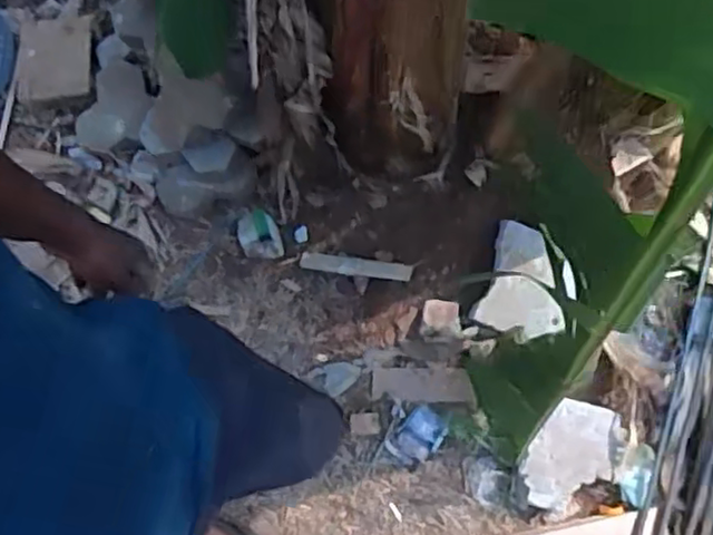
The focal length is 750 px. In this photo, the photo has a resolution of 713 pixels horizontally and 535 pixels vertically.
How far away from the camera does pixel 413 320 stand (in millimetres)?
1396

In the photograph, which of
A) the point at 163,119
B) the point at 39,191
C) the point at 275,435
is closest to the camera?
the point at 39,191

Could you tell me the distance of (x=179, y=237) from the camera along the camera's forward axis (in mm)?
1502

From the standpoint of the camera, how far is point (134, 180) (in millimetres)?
1489

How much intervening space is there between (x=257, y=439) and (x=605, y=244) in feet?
2.687

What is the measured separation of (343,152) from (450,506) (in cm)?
65.5

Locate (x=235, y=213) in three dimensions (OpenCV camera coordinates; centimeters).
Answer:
(-24.5, -11.0, 151.1)

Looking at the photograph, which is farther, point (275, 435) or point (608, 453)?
point (608, 453)

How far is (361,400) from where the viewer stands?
4.533 feet

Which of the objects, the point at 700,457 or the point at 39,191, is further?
the point at 700,457

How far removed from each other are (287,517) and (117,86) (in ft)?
2.991

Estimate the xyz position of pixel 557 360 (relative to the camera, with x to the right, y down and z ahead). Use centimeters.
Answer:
(32.7, 15.1, 121.3)

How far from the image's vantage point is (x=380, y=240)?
56.13 inches

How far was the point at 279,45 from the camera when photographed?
0.983 m

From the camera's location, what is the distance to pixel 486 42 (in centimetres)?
137.4

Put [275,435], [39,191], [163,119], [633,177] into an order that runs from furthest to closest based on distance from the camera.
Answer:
[163,119] → [633,177] → [275,435] → [39,191]

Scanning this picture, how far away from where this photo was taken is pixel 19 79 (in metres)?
1.521

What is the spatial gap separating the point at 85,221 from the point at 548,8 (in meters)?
0.420

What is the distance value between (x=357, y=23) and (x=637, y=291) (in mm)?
482

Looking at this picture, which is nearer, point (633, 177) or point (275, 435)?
point (275, 435)

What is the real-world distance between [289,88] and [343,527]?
757 millimetres

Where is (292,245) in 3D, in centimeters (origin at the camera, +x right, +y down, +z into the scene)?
(-12.6, -4.3, 146.0)

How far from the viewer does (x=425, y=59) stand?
1.017 meters
